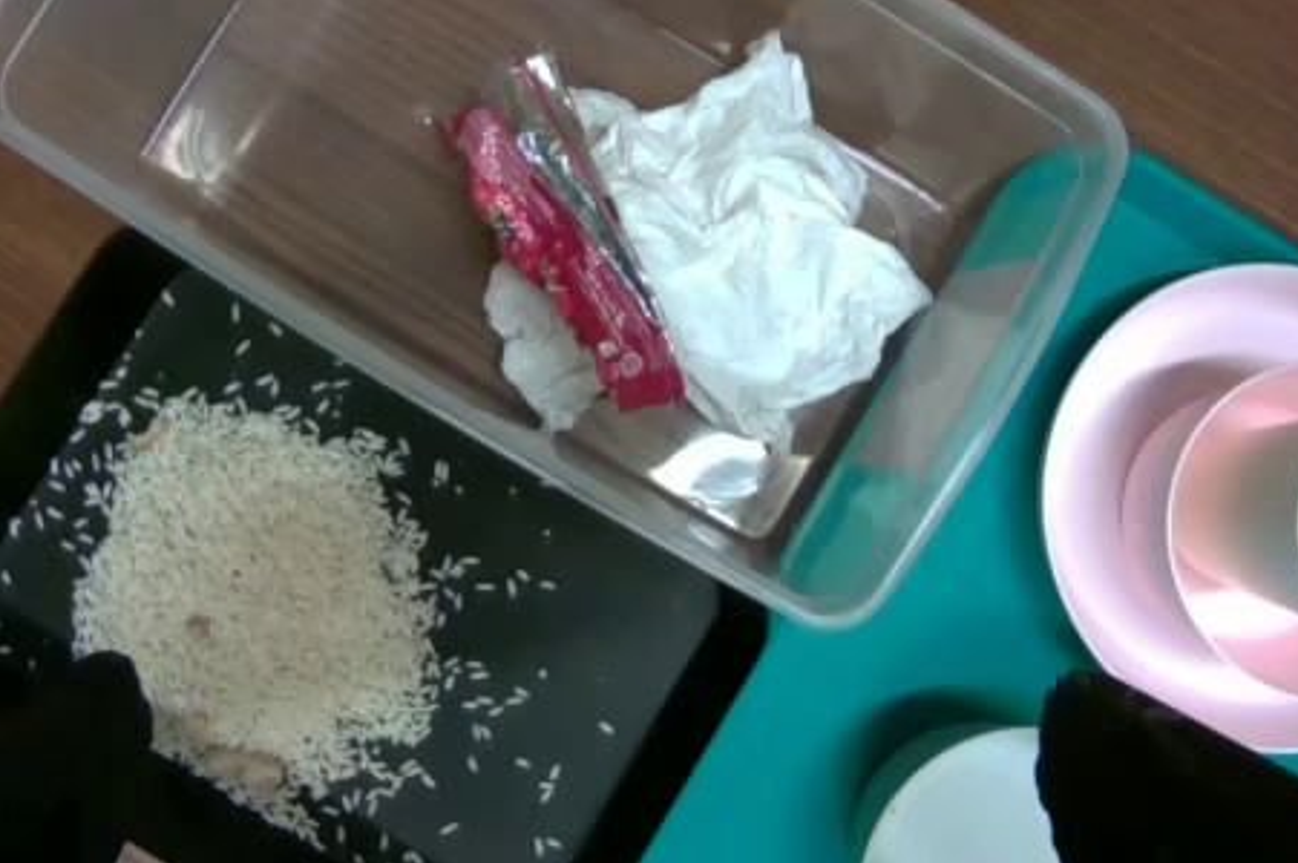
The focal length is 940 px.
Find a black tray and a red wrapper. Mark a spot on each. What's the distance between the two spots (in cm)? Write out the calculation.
Black tray: at (637, 614), depth ≈ 36.4 cm
Red wrapper: at (554, 254), depth ≈ 32.3 cm
Difference across the image ≈ 13.8 cm
Depth difference = 36.4 - 32.3 = 4.1 cm
Total distance = √(difference across the image² + depth difference²) = √(13.8² + 4.1²) = 14.4 cm
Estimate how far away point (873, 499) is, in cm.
31.7
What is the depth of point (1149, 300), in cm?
36.5
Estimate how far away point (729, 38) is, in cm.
36.9
